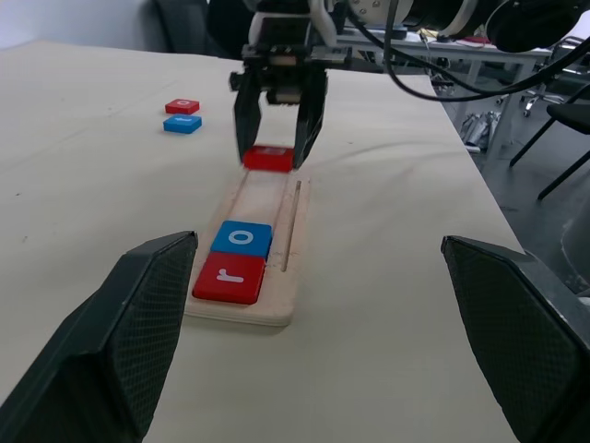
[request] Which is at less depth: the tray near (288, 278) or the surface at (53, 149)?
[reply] The tray near (288, 278).
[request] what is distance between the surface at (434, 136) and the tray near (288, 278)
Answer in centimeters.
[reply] Around 33.8 cm.
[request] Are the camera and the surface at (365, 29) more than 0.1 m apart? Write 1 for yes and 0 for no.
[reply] 1
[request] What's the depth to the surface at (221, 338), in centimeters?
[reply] Around 18.6 cm.
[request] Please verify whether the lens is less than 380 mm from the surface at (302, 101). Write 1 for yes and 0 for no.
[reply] 1
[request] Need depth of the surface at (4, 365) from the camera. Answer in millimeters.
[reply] Around 168 mm.
